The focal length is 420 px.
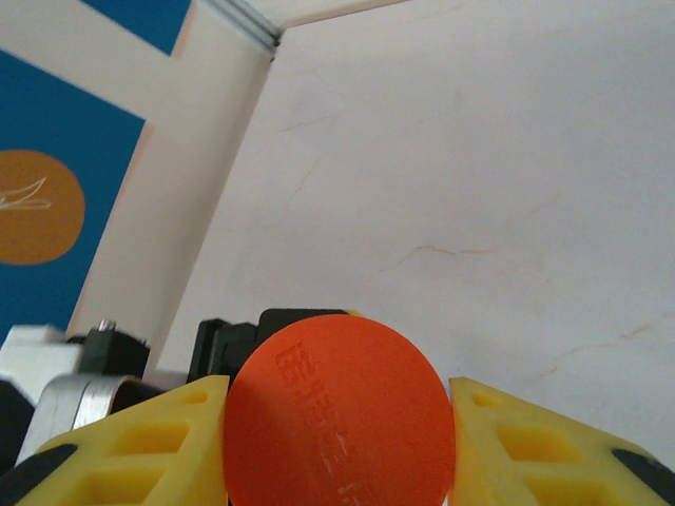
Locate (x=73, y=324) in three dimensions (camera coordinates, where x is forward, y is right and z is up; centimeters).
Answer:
(64.4, -41.1, -11.2)

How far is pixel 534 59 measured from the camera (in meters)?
0.381

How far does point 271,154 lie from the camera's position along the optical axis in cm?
62.5

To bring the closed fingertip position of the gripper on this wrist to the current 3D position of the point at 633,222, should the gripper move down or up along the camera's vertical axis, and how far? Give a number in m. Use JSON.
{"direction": "up", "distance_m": 0.055}

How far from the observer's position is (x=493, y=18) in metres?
0.423

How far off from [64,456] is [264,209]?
551 mm

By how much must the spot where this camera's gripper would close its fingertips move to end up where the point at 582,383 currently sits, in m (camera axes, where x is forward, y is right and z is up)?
(0.195, 0.173, -0.058)

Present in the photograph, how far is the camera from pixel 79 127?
1.946 feet

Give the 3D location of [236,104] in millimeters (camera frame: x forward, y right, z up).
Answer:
(748, -179, 269)

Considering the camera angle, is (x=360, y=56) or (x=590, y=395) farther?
(x=360, y=56)

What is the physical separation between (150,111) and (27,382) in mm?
616

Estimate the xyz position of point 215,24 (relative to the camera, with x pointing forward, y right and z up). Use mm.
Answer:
(690, -201, 384)

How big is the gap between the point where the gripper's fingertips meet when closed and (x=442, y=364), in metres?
0.290

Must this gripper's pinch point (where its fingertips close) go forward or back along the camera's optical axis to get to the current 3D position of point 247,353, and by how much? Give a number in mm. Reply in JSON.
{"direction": "forward", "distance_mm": 81}

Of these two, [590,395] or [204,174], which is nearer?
[590,395]

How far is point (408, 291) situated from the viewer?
404mm

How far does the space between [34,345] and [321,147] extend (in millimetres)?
456

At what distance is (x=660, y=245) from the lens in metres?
0.281

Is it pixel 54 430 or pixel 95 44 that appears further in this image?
pixel 95 44

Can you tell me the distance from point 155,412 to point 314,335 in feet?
0.105

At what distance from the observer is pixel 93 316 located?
662 mm

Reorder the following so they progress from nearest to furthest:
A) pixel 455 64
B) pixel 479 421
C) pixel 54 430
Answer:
pixel 479 421 < pixel 54 430 < pixel 455 64

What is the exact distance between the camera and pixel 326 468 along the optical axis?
0.247ft

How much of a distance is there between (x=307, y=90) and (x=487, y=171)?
1.089ft

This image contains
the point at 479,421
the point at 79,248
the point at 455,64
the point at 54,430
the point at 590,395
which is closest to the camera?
the point at 479,421

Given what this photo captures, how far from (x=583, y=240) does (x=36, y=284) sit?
2.265 feet

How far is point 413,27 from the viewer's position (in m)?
0.497
